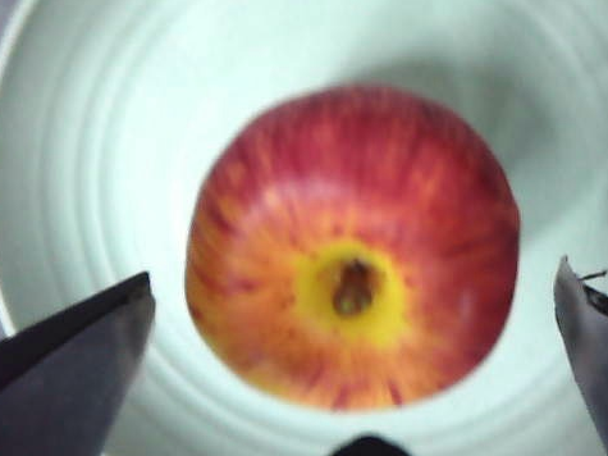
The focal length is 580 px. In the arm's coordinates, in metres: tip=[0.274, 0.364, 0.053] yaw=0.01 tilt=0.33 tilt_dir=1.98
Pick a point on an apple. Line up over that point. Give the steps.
Apple: pixel (352, 263)
Going straight down, the gripper lands at: (360, 289)
Error right in the image ≈ 0.001 m
Error up in the image ≈ 0.012 m
Image right, in the arm's axes = (cos(yaw), sin(yaw)) = (cos(0.01), sin(0.01)) = (1.000, 0.010)
Image up, in the arm's axes = (-sin(yaw), cos(yaw)) = (-0.010, 1.000)
Move = error right * image right + error up * image up = 0.001 * (1.000, 0.010) + 0.012 * (-0.010, 1.000) = (0.001, 0.012) m
Target = tip + move = (0.274, 0.364) + (0.001, 0.012) = (0.275, 0.376) m
Distance to move = sqrt(0.001^2 + 0.012^2) = 0.012 m
Lined up already (within 0.02 m)? 0.012 < 0.02, so yes
